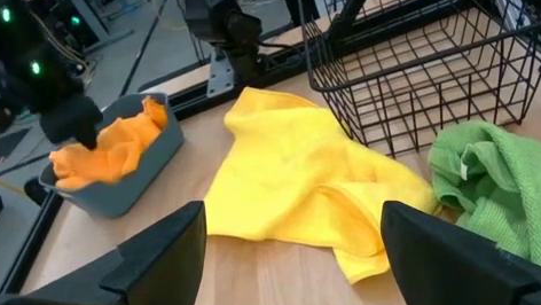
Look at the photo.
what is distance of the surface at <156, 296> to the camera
6.9 centimetres
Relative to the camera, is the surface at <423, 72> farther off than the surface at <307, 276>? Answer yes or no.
Yes
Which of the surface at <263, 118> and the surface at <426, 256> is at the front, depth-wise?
The surface at <426, 256>
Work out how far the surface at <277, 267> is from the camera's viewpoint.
37.1 centimetres
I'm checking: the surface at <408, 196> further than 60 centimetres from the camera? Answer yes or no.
No
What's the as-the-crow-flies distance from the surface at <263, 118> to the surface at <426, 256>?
42.7 centimetres
